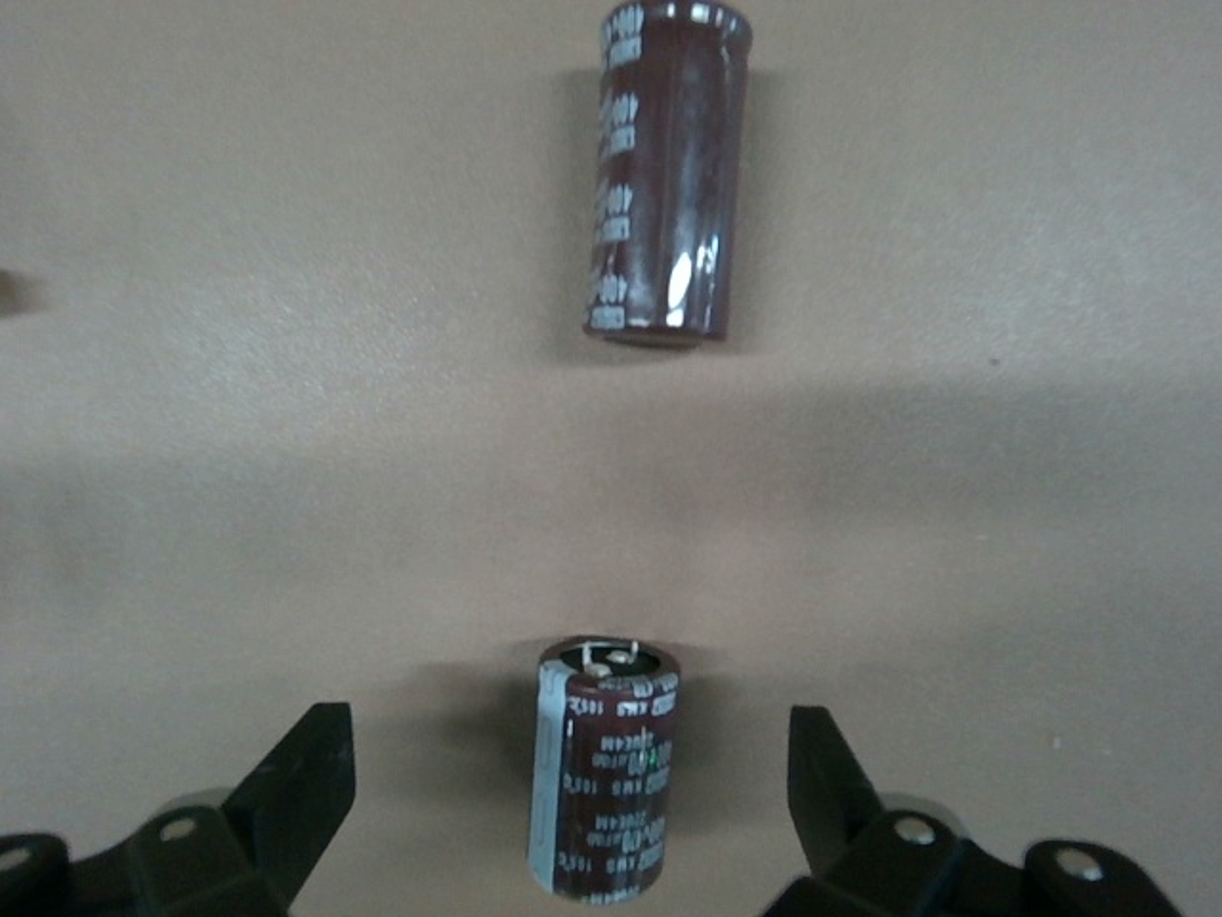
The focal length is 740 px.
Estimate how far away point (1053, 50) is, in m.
0.158
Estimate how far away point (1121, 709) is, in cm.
17.0
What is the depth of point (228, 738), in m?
0.175
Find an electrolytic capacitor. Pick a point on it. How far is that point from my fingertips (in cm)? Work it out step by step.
Where the fingertips would meet: pixel (570, 746), depth ≈ 16.4 cm
Electrolytic capacitor: pixel (606, 793), depth ≈ 14.4 cm
Ahead = object depth - fingertip depth = 14.4 - 16.4 = -2.0 cm
Right of the fingertips ≈ 0.8 cm
Down from the fingertips ≈ 0.1 cm
Straight-line distance = √(ahead² + right² + down²) = √((-2.0)² + 0.8² + 0.1²) = 2.2 cm
